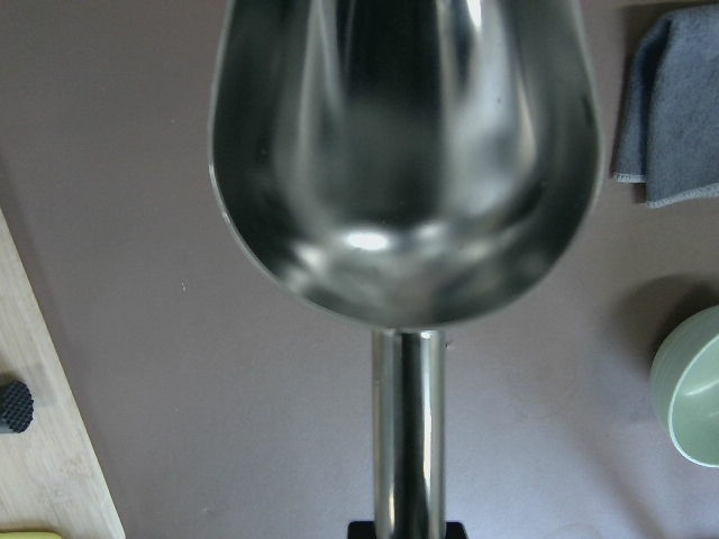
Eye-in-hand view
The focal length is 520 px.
Estimate the distance from the camera to the surface at x=551, y=493. I need it in centimeters. Reply in plain English.
The camera is 45.8 cm from the surface at x=551, y=493.
Estimate the distance from the camera to the surface at x=209, y=78. I need it in centimeters. Reply in plain English.
The camera is 30.6 cm from the surface at x=209, y=78.
Estimate the distance from the camera to the surface at x=393, y=466. I need it in centimeters. Reply in plain English.
The camera is 10.6 cm from the surface at x=393, y=466.
Estimate the distance from the camera to the surface at x=256, y=439. I need it in centimeters. Reply in plain English.
The camera is 39.4 cm from the surface at x=256, y=439.
